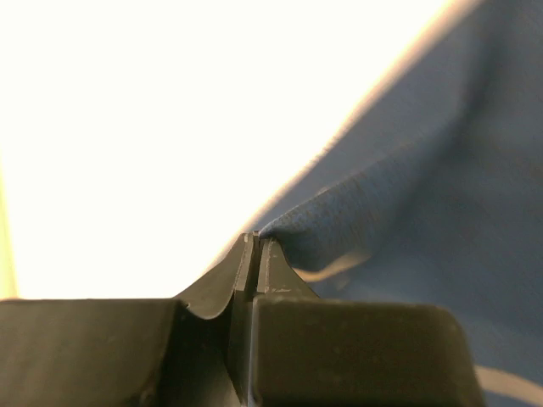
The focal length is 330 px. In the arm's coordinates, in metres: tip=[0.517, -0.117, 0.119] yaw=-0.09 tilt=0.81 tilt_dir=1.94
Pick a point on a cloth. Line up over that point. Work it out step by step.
Cloth: pixel (427, 195)
Where the gripper would land: (322, 208)
Gap right in the image ≈ 0.067 m
Gap up in the image ≈ 0.015 m
Image right, in the arm's axes = (cos(yaw), sin(yaw)) = (cos(-0.09), sin(-0.09)) = (0.996, -0.090)
Image up, in the arm's axes = (-sin(yaw), cos(yaw)) = (0.090, 0.996)
Move = gap right × image right + gap up × image up = 0.067 × (0.996, -0.090) + 0.015 × (0.090, 0.996) = (0.068, 0.009) m
Target = tip + move = (0.517, -0.117) + (0.068, 0.009) = (0.585, -0.108) m
Distance to move = √(0.068² + 0.009²) = 0.069 m
Lined up already (within 0.02 m)? 0.069 ≥ 0.02, so no
